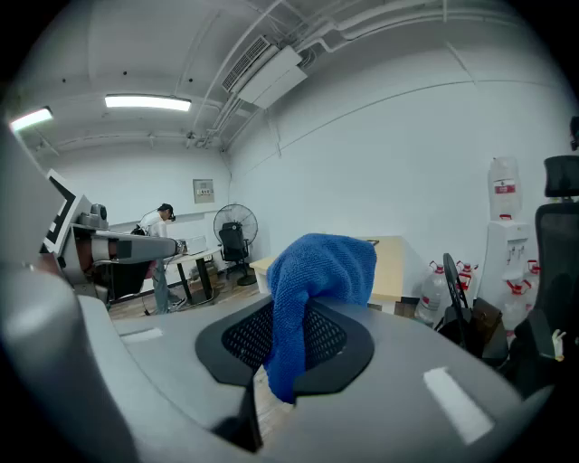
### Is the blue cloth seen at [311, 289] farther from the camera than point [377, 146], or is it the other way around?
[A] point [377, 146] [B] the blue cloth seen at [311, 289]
A

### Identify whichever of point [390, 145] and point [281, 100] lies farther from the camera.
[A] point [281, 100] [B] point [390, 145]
A

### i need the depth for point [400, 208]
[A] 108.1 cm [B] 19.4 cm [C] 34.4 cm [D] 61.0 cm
A

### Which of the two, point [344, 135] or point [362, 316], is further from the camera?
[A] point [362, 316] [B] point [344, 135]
B

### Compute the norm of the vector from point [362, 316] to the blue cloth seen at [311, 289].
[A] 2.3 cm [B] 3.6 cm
B

